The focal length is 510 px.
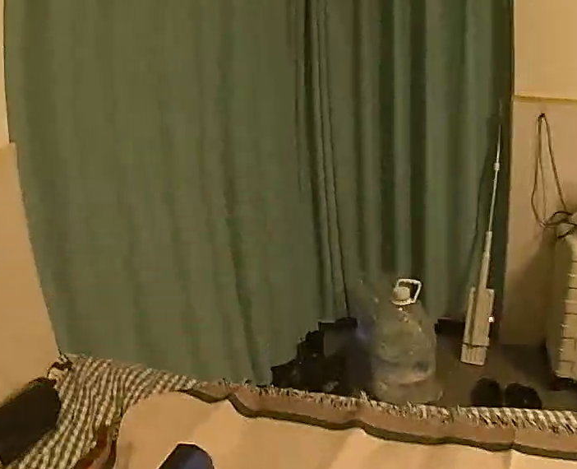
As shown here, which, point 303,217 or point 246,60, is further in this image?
point 303,217

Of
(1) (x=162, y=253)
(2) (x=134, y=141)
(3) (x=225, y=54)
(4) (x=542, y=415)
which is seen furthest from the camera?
(3) (x=225, y=54)

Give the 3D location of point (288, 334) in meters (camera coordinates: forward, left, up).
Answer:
(2.178, 0.006, -0.429)

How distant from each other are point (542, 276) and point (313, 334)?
107.6 centimetres

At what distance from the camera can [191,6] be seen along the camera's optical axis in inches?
57.61

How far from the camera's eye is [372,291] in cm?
209.5

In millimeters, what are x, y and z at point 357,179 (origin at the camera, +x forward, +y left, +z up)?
(2336, -316, 255)

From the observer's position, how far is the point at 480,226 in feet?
7.063

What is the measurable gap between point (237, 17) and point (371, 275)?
134.4cm

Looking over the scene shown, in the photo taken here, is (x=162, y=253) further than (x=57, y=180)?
Yes

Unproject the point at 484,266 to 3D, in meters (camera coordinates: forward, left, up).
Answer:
(2.107, -0.856, -0.130)

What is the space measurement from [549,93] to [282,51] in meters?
1.135

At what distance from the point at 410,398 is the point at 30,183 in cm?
151.2

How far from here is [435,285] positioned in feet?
7.561

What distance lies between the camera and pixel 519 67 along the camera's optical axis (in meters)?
1.913

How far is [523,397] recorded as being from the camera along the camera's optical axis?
1.702 m

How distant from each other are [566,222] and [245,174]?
129.8 centimetres

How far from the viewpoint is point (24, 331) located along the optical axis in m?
0.917

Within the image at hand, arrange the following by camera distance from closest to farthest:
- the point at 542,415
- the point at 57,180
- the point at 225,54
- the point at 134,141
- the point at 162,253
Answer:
the point at 542,415 → the point at 57,180 → the point at 134,141 → the point at 162,253 → the point at 225,54

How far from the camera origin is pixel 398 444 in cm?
68.6

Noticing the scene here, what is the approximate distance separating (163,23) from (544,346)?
6.665ft

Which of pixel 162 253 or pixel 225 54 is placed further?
pixel 225 54

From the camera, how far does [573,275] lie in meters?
1.608
